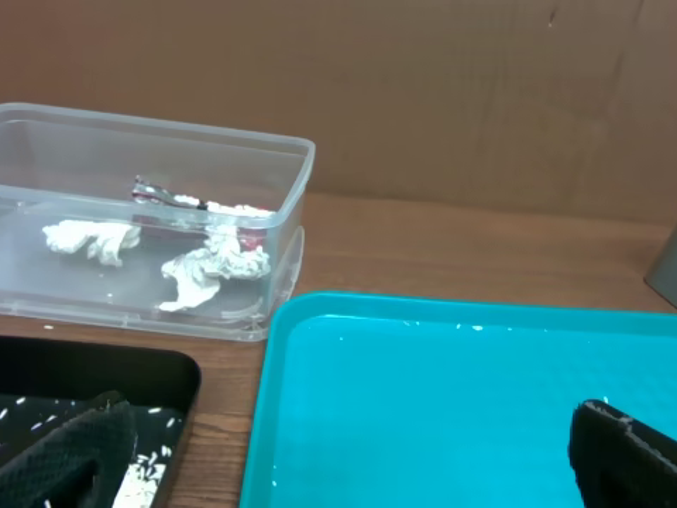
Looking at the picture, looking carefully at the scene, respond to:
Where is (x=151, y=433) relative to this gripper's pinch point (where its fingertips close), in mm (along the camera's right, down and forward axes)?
(-113, 73, 178)

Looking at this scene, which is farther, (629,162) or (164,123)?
(629,162)

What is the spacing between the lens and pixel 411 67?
1.750ft

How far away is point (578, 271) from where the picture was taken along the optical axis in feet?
1.622

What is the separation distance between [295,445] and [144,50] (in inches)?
18.56

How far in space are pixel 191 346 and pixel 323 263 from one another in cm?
16.0

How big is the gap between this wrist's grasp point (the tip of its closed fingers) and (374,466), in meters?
0.198

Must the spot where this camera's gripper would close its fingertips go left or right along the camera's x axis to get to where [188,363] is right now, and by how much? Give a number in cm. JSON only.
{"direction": "left", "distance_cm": 9.1}

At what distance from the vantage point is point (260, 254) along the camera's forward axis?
317 mm

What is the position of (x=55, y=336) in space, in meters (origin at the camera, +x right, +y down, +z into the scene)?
(-0.206, 0.060, 0.338)

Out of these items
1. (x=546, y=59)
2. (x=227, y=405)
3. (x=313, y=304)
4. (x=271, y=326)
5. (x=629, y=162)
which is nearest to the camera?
(x=227, y=405)

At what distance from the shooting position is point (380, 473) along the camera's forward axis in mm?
265

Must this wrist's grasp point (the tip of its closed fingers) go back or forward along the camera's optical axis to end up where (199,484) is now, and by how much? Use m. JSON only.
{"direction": "forward", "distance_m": 0.157}

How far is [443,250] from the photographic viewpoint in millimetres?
505

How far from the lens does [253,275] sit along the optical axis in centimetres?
33.3

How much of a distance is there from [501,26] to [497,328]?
347 millimetres

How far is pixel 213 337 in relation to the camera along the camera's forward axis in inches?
13.64

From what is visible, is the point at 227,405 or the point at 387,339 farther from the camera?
the point at 387,339

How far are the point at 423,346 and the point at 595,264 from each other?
0.922ft

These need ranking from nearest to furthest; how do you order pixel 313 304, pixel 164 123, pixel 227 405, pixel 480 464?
pixel 480 464
pixel 227 405
pixel 313 304
pixel 164 123

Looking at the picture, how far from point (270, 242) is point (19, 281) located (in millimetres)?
205

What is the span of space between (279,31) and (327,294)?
1.048 feet

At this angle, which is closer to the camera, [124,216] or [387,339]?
[124,216]

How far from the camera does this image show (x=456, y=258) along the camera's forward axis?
49.2cm

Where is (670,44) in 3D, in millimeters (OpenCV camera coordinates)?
(389, -245, 518)

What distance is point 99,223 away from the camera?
313 mm

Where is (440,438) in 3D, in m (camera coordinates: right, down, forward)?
(0.065, 0.118, 0.290)
